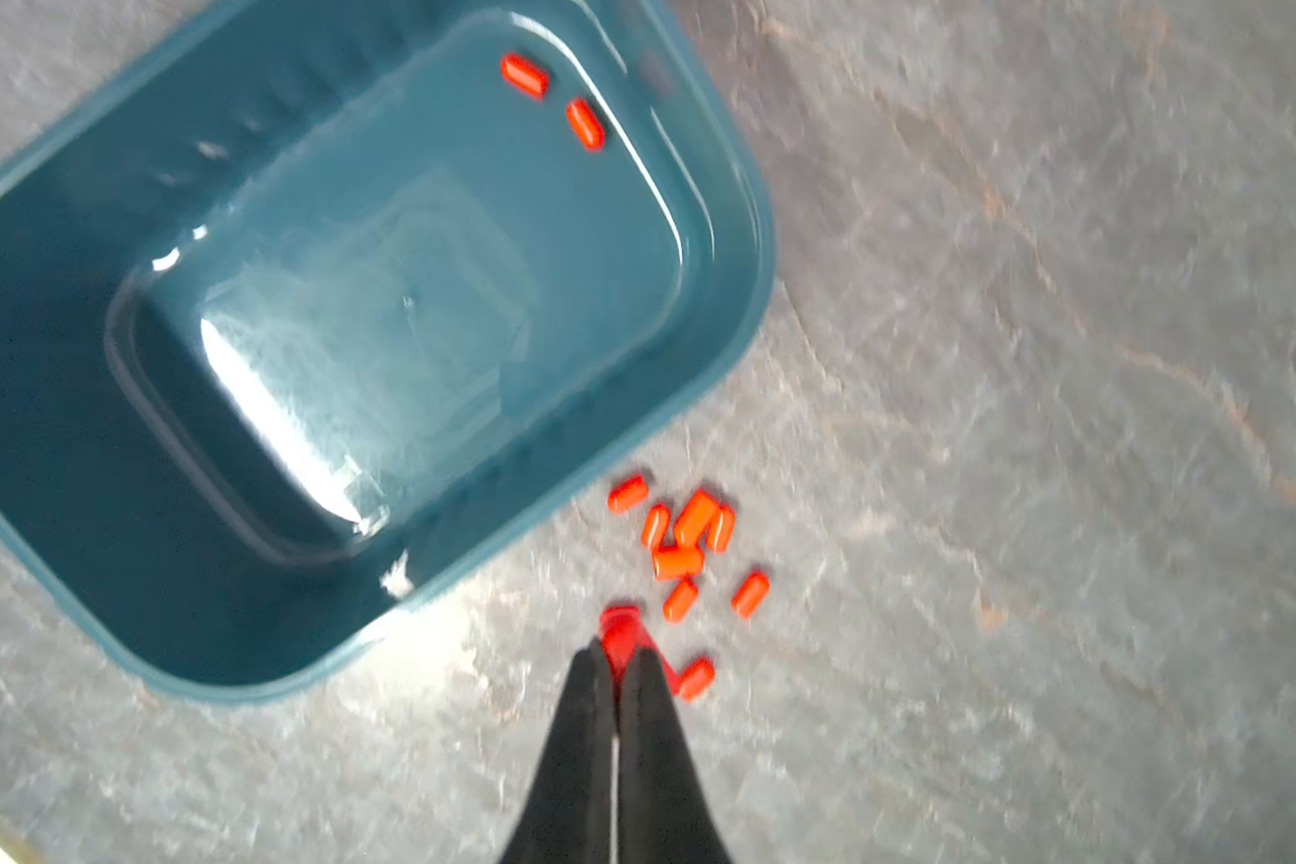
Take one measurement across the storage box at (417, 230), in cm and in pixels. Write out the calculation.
True size ~ 24.3 cm
Edge pixels: (8, 547), (679, 29)
Size in pixels = sqrt((679 - 8)**2 + (547 - 29)**2) = 848 px
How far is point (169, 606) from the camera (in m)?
0.190
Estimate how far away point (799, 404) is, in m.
0.250
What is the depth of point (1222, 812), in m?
0.301
